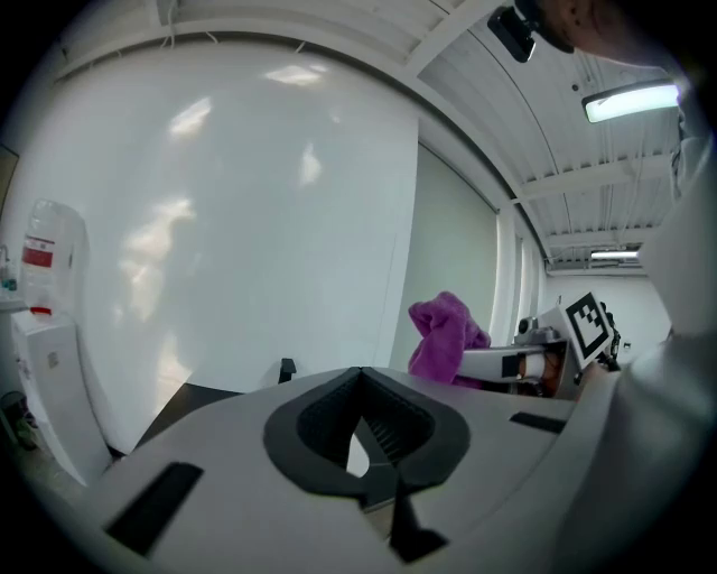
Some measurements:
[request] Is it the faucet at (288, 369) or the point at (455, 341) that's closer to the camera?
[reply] The point at (455, 341).
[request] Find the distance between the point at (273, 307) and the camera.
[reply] Around 59.8cm.
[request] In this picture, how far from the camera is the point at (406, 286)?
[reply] Around 111.1cm.
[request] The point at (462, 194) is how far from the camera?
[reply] Around 149.8cm.
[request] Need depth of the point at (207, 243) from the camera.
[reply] Around 48.7cm.
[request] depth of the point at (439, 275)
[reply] Around 127.9cm.
